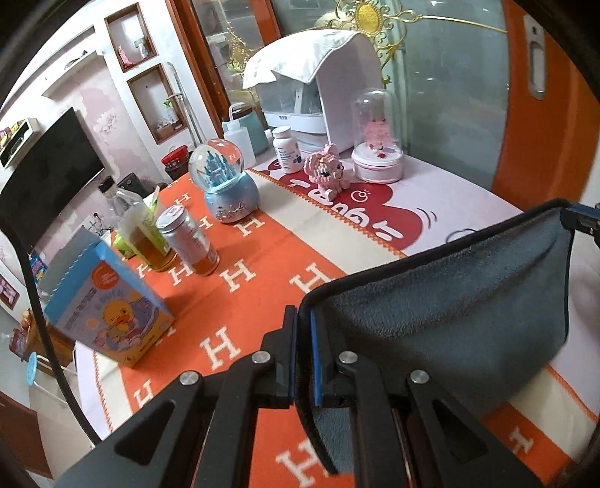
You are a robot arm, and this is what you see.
depth to the blue duck box at (109, 300) = 20.8 centimeters.
how much farther pixel (267, 229) is than the drink can at (188, 240) = 8.5 centimeters.
nearer item, the bottle at (139, 229) vs the snow globe at (225, 180) = The bottle.
the towel at (450, 300) distance from viewpoint = 13.2 centimeters.
measured depth of the white appliance at (319, 86) = 35.0 centimeters.
